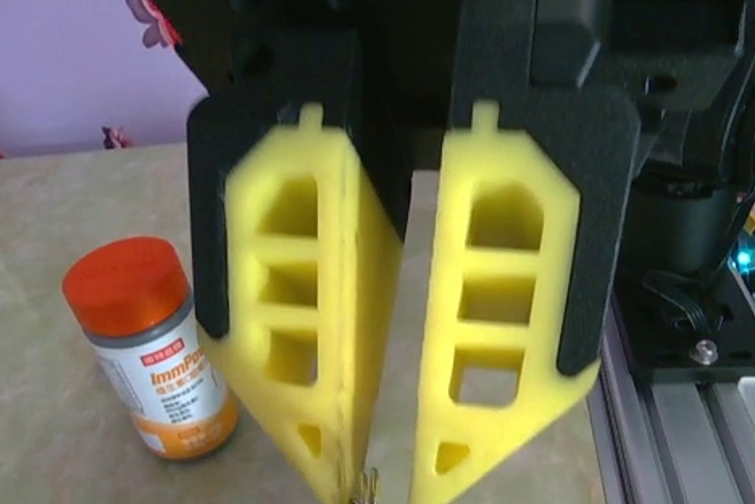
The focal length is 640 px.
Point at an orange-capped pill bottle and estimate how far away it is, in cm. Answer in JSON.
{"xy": [128, 293], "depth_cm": 26.7}
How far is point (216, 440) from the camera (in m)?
0.329
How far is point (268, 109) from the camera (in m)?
0.097
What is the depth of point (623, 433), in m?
0.315
